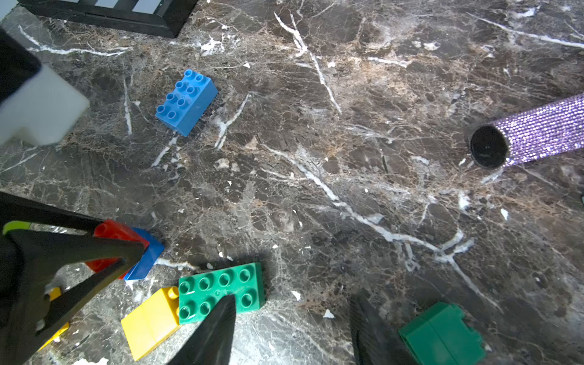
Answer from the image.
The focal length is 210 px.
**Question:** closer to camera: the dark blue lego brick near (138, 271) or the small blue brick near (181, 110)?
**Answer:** dark blue lego brick

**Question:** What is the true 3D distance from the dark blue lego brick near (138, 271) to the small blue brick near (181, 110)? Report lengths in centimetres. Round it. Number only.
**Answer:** 15

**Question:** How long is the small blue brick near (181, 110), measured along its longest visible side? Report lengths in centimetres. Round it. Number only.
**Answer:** 6

